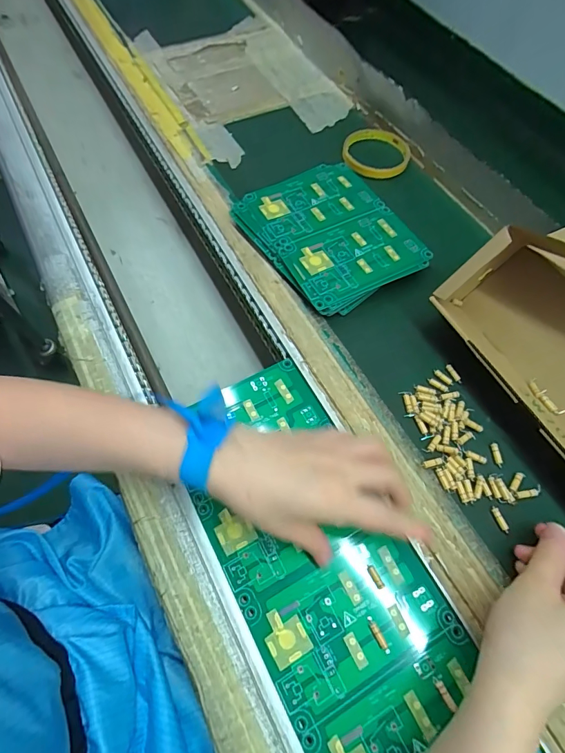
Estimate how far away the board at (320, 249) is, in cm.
43.0
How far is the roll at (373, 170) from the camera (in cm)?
51.1
